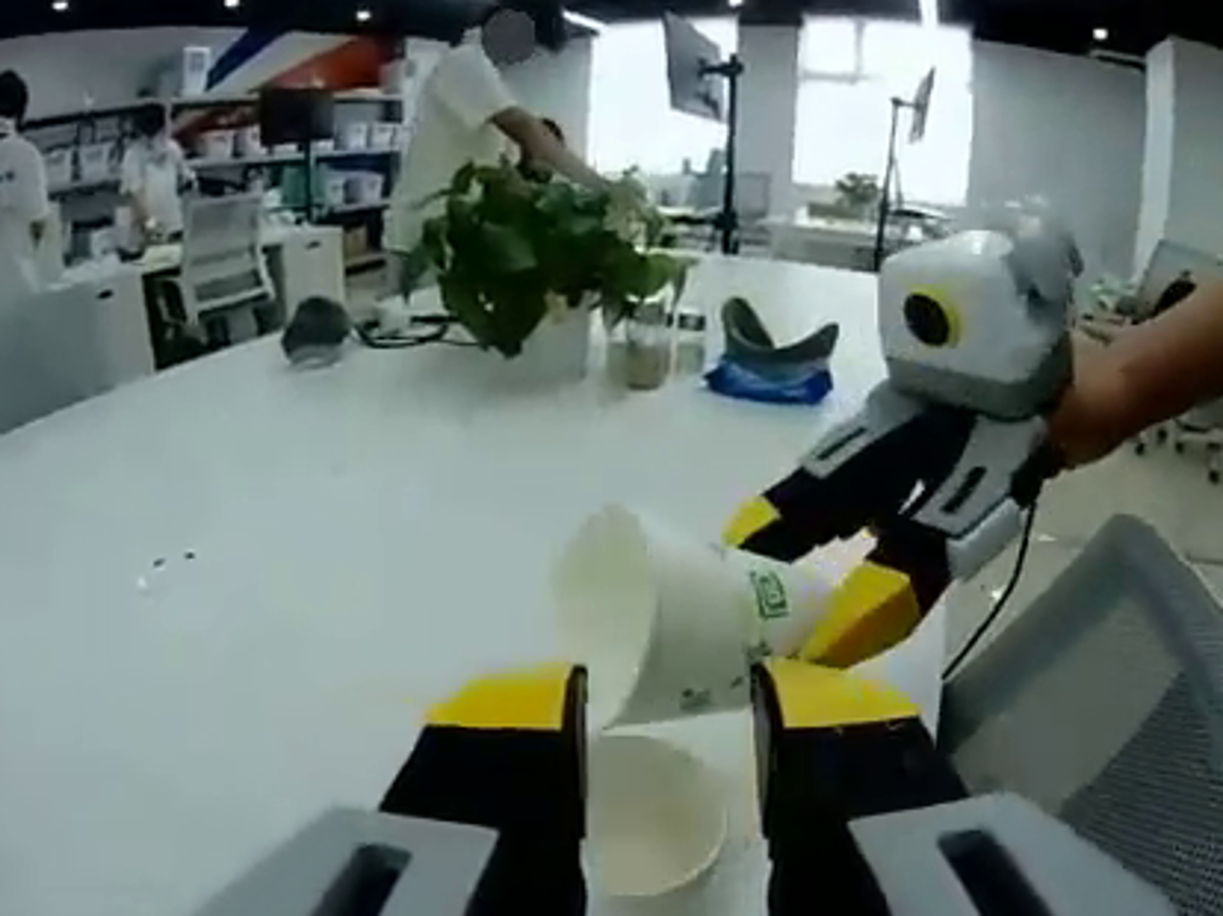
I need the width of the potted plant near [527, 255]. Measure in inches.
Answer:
12.6 inches
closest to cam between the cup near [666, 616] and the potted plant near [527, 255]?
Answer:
the cup
